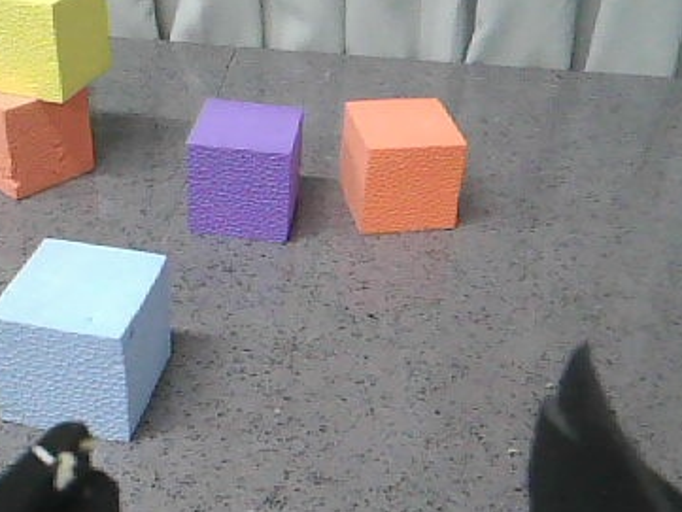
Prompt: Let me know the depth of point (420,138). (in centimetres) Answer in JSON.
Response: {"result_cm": 54.0}

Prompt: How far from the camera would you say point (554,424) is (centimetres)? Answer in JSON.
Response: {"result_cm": 10.9}

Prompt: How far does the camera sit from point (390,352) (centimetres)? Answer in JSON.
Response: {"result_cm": 47.4}

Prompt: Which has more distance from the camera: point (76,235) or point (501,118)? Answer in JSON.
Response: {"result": "point (501,118)"}

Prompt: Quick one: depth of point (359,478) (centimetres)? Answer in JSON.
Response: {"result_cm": 40.3}

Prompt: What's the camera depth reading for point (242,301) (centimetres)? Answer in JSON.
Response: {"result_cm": 49.8}

